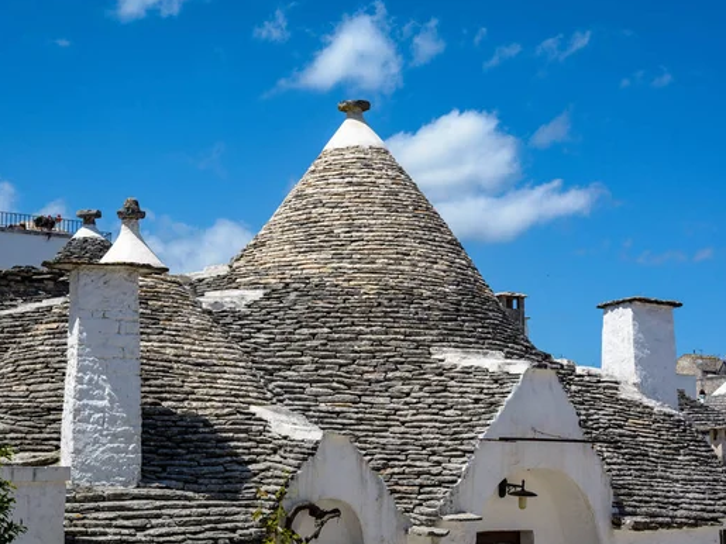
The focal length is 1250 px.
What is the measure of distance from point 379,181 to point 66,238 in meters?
13.7

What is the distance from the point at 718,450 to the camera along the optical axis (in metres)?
29.1

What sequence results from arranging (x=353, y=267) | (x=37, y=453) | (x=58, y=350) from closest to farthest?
(x=37, y=453) → (x=58, y=350) → (x=353, y=267)

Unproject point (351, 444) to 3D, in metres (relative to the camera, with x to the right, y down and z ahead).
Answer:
(-0.13, 1.99, 14.42)

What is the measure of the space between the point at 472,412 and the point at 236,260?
211 inches

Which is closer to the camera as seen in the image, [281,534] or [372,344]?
[281,534]

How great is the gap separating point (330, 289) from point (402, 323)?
1.20 m

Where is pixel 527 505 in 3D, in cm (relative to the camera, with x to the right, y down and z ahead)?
(227, 321, 1714)

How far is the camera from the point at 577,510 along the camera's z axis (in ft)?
56.1

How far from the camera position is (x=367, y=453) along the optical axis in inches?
610

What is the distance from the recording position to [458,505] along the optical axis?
14998mm

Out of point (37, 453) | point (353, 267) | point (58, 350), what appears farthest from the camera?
point (353, 267)

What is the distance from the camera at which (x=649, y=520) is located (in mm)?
17047

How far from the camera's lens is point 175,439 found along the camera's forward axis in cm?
1402

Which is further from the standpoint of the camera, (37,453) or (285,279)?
(285,279)

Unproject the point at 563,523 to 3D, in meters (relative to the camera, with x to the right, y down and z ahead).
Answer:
(2.79, 3.51, 17.38)

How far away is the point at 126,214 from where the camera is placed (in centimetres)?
2042

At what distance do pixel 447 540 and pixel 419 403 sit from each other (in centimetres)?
227

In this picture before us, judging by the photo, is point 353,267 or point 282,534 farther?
point 353,267

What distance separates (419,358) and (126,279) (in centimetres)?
505

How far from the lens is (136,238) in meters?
17.8

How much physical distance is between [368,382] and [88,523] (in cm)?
552

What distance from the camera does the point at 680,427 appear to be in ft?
64.9
